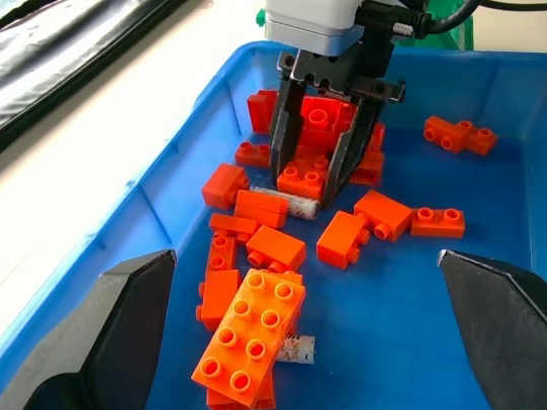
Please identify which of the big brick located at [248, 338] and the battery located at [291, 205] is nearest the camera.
The big brick is in front.
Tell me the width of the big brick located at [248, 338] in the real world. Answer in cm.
Close to 3.0 cm.
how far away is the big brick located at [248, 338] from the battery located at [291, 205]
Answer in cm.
Roughly 10.0 cm in a straight line.
